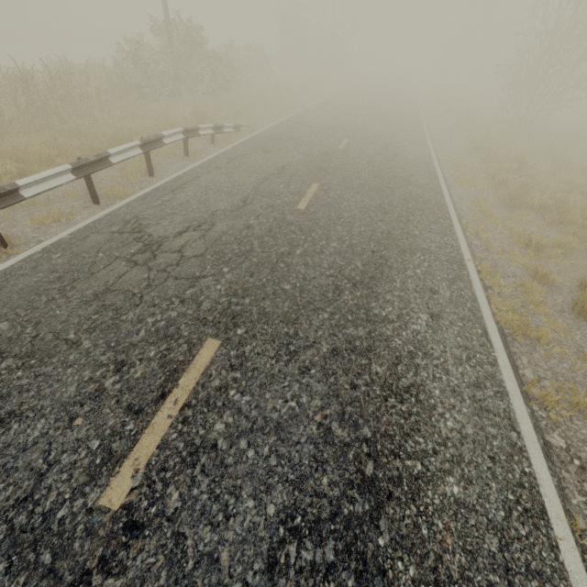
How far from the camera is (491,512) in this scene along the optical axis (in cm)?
253

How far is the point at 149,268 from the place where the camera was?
4531 millimetres

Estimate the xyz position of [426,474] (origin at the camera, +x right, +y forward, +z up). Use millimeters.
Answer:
(1214, 2688, -1659)

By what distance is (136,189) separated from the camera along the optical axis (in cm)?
720

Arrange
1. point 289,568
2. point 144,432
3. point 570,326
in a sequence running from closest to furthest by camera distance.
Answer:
point 289,568
point 144,432
point 570,326

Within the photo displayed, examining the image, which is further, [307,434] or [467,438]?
[467,438]

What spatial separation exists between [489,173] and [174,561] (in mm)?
13384

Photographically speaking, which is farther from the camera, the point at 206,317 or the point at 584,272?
the point at 584,272

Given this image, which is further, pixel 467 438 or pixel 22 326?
pixel 22 326

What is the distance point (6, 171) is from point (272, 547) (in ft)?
31.9

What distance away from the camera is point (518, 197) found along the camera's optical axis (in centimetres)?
845

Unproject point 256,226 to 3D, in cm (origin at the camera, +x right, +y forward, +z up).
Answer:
(-74, 584, 134)

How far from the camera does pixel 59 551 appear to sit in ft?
6.65

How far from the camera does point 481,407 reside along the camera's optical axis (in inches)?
130

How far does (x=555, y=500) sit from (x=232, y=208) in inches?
253

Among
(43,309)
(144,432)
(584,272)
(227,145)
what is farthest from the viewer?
(227,145)

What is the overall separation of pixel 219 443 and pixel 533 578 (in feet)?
8.74

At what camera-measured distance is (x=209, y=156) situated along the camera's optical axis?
9273 mm

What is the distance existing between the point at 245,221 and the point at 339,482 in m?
4.80
